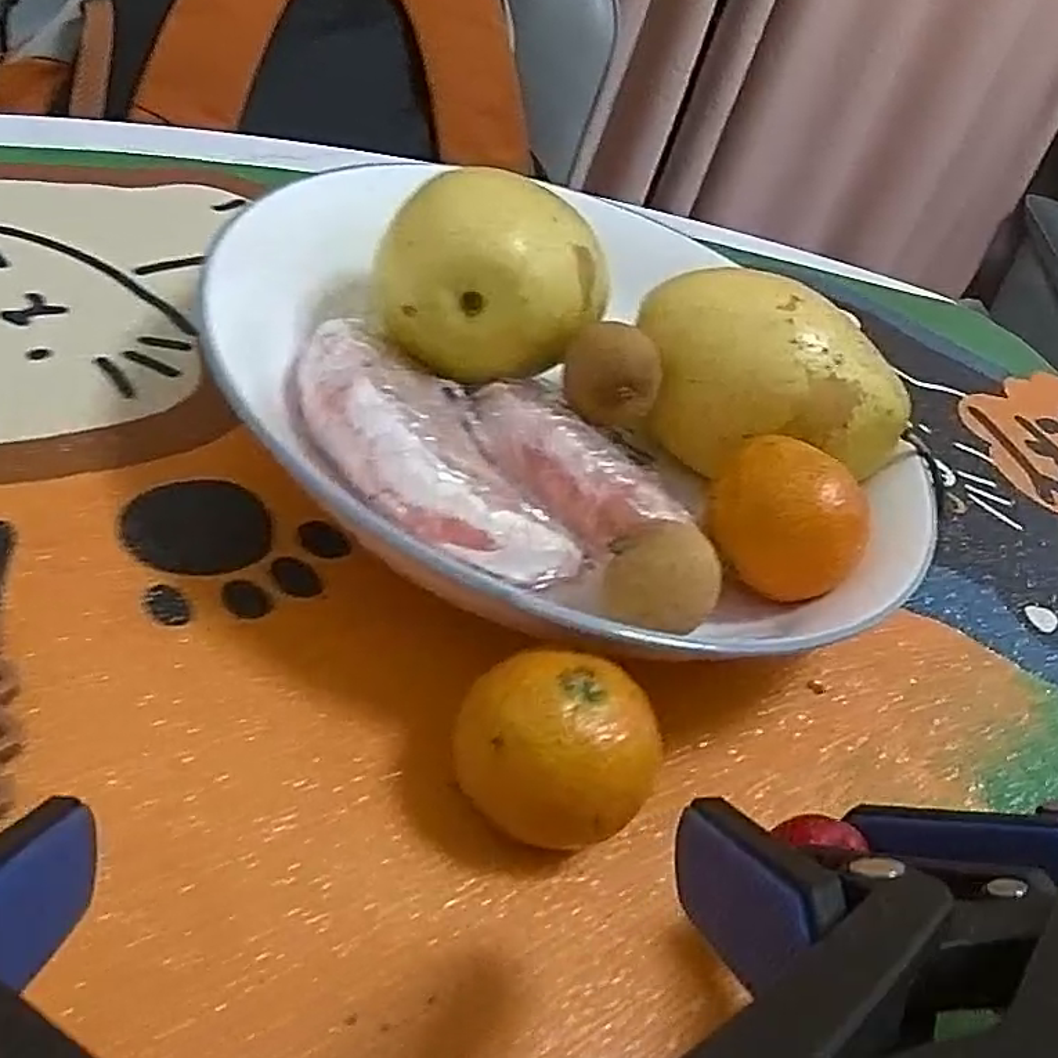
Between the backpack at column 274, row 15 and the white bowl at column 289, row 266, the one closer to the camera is the white bowl.
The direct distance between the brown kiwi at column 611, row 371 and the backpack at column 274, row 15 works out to 47 cm.
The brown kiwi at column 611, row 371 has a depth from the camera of 26 cm.
